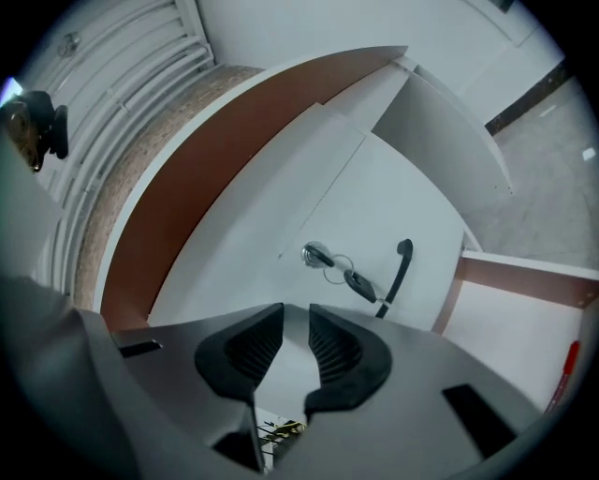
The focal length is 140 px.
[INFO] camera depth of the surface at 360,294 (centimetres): 10.6
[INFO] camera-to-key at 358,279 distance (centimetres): 10.9
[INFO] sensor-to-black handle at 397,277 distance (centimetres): 9.7
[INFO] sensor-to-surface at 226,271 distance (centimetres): 10.8
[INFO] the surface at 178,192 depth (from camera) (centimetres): 7.7
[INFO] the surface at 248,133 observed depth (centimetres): 9.9
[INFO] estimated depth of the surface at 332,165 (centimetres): 12.6
